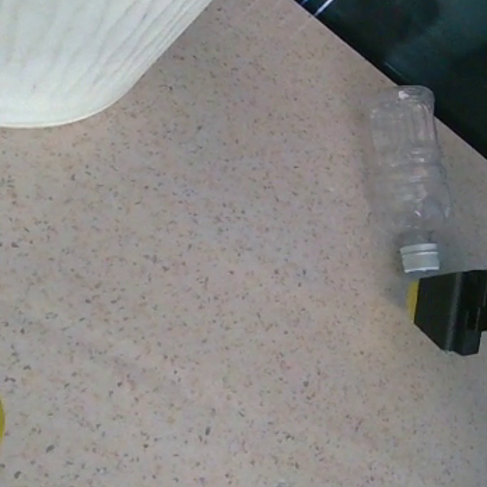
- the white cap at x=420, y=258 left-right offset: 12.8 centimeters to the right
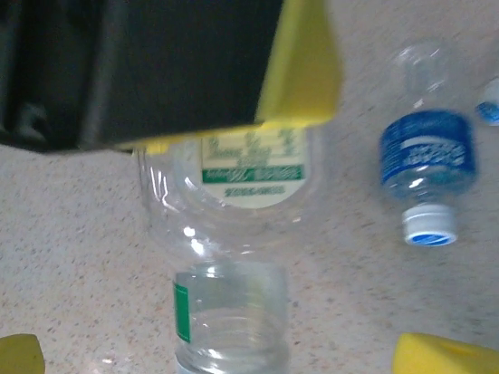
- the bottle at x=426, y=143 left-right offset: 14.7 centimeters to the right
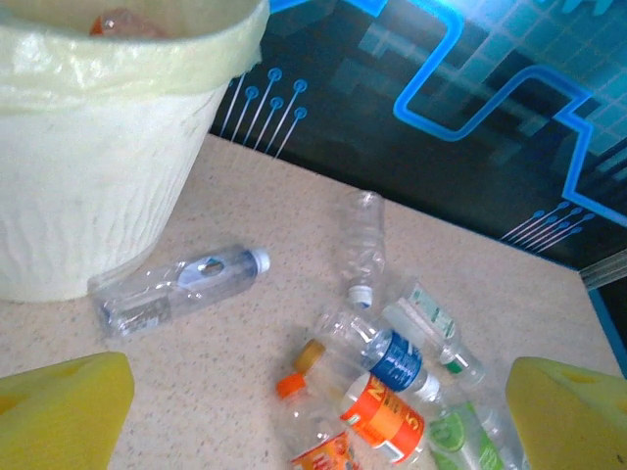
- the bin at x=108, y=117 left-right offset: 9.8 centimeters to the left
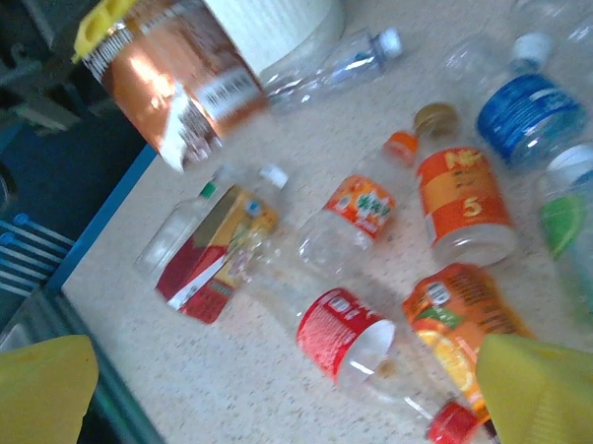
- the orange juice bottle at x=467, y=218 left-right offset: 12.7 centimeters to the right
